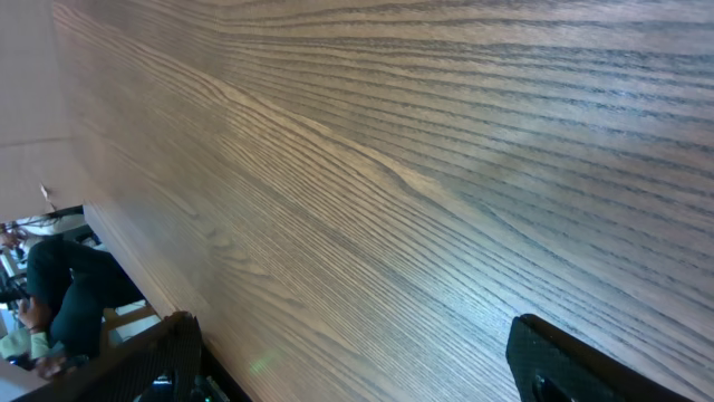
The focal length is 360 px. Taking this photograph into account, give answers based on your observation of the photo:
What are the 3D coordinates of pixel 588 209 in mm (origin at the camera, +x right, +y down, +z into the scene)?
(109, 5, 167)

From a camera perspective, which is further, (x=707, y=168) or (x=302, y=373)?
(x=302, y=373)

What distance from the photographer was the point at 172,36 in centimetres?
36.7

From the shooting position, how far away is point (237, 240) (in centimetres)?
37.8

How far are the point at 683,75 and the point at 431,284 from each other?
160mm

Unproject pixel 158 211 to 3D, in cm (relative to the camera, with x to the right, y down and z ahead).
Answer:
(-26.8, 1.7, 49.5)

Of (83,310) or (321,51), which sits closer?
(321,51)

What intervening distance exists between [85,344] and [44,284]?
0.327m

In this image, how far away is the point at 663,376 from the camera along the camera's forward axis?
164mm

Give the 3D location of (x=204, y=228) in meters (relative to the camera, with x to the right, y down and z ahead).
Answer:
(-0.173, 0.034, 0.418)

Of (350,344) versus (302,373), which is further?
(302,373)

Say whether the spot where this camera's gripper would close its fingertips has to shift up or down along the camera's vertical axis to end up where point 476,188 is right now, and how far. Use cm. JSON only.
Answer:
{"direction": "up", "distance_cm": 4.1}

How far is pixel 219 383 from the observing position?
47.5 cm

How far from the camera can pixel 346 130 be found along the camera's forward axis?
249mm

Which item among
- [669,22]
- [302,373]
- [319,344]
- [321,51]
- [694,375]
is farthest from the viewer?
[302,373]

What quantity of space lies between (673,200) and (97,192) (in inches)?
31.26

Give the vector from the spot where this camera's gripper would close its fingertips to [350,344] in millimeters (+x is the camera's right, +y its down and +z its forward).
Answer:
(-2, 85, 205)

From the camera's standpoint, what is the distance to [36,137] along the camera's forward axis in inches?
25.68

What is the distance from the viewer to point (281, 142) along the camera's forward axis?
29.5cm

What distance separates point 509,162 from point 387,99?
81 millimetres

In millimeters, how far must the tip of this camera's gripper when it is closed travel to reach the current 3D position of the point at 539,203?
131

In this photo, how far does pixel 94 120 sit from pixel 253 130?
433 millimetres

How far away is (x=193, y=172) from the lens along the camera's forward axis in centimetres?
40.5

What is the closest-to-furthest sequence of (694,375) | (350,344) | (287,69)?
(694,375), (287,69), (350,344)

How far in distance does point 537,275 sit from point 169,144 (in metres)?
0.409

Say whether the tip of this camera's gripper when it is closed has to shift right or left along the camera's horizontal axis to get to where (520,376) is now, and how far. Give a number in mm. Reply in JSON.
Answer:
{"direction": "right", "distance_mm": 42}

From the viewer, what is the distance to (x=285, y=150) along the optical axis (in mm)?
295
